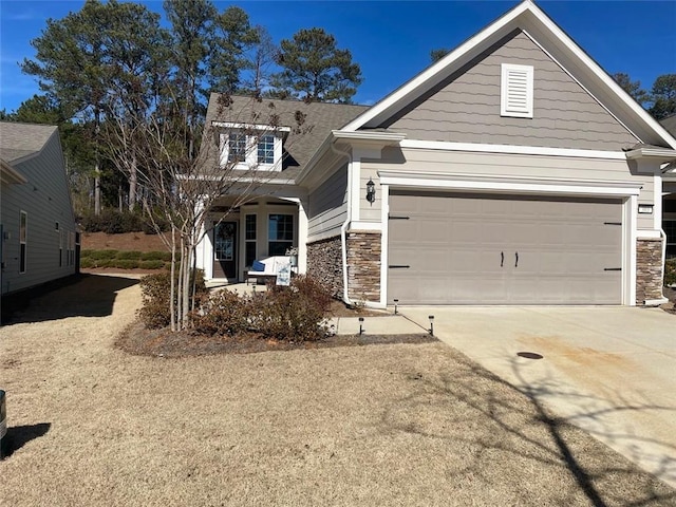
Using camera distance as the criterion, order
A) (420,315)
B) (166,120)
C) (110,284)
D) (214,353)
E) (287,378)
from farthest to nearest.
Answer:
(110,284), (420,315), (166,120), (214,353), (287,378)

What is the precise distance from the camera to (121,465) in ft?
10.3

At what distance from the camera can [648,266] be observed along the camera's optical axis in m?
9.95

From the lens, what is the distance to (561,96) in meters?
9.85

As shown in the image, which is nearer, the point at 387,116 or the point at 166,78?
the point at 166,78

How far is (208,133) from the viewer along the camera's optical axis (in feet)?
23.7

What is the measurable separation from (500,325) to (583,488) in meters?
4.69

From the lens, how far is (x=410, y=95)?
30.5ft

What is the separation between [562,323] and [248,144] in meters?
5.97

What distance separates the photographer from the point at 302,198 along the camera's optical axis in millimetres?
13961

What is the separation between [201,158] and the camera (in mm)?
6762

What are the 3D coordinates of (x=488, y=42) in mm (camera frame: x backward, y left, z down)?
(-9555, -3105, -4347)

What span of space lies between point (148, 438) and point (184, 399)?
78cm

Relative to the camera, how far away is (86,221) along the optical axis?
30250 millimetres

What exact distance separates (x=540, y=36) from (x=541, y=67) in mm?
619

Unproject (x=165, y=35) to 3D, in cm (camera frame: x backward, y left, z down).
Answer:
(-3359, 1253, -1582)

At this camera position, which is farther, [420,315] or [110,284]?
[110,284]

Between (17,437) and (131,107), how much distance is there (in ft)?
16.4

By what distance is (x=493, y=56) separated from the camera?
966 cm

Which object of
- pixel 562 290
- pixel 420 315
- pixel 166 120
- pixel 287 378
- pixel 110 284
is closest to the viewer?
pixel 287 378

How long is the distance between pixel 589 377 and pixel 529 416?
1439 millimetres

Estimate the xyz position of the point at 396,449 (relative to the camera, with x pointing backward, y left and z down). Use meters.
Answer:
(-3.30, -0.42, 1.40)

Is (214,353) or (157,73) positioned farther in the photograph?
(157,73)
